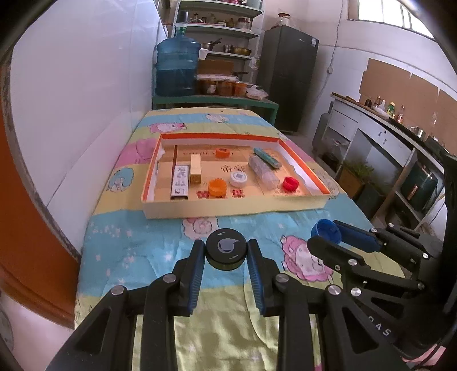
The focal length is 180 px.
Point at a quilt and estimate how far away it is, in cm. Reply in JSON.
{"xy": [137, 243], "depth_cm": 19.2}
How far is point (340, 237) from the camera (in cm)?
13.7
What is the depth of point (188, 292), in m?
0.072
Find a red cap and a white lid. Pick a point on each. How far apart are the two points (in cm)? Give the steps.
Red cap: pixel (291, 183), depth ≈ 32.3 cm
White lid: pixel (238, 178), depth ≈ 29.2 cm
Offset across the image ≈ 10.5 cm
Depth offset = 32.3 − 29.2 = 3.1 cm
Distance = √(offset across the image² + depth offset²) = √(10.5² + 3.1²) = 10.9 cm
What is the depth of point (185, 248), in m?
0.193
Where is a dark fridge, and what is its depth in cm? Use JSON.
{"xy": [288, 74], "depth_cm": 161.7}
